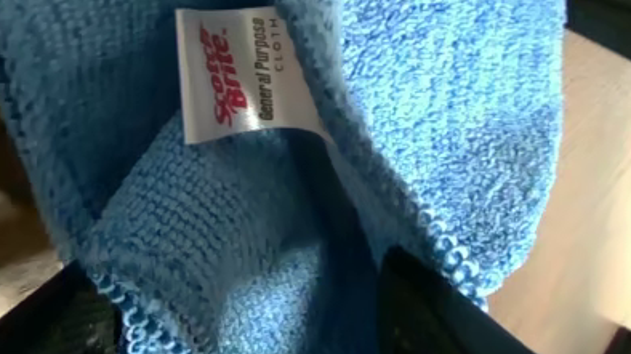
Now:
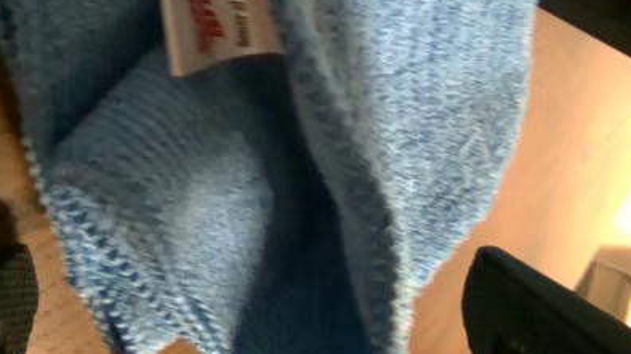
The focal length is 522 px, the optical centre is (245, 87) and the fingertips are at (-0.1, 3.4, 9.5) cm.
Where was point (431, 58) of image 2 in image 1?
[450, 105]
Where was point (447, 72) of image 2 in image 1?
[467, 117]
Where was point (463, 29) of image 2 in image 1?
[484, 74]
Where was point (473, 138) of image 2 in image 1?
[501, 181]
